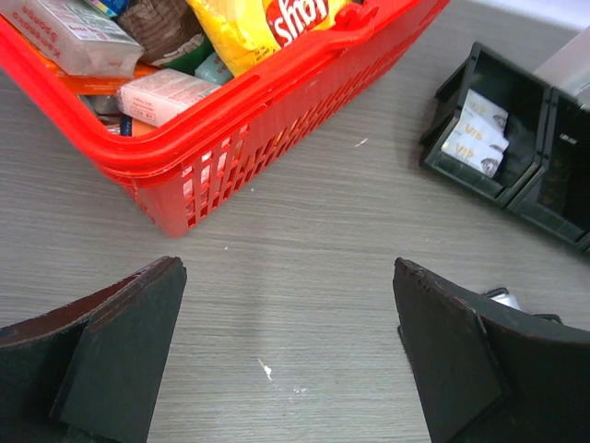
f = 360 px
Operator: Euclidean distance, fingertips → the red basket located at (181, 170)? Report lengths in m. Tell me briefly.
Robot: Distance from the fingertips to the red basket: 0.061 m.
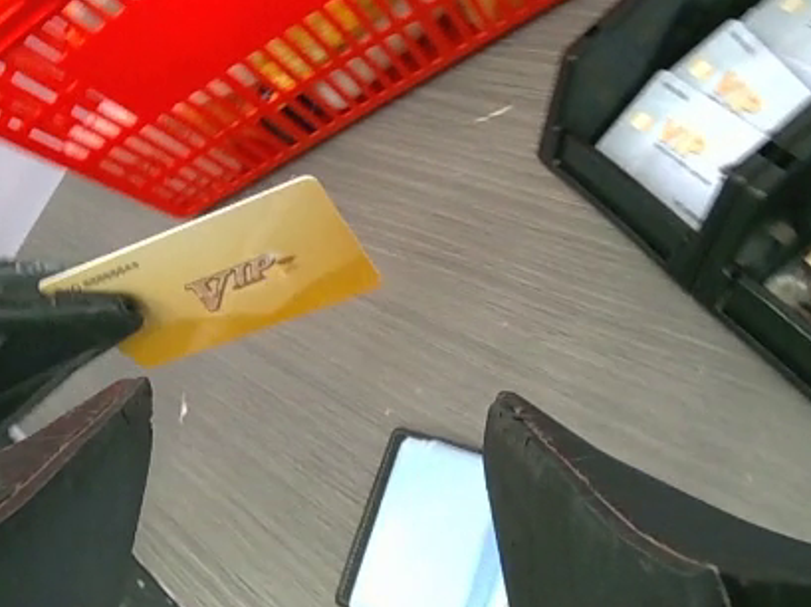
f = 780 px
Operator: Euclidean distance, fingertips → the yellow card located at (274, 258)? Report lengths in m. Reply in plain English.
Robot: Distance from the fingertips to the yellow card located at (274, 258): 0.070 m.
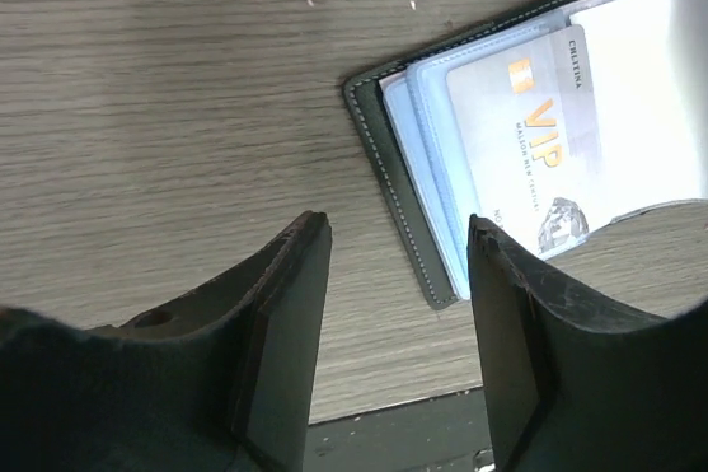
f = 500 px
Operator: Euclidean distance, fingertips → the black card holder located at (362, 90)? Report lengths in m. Reply in plain English.
Robot: Distance from the fingertips to the black card holder: 0.052 m.
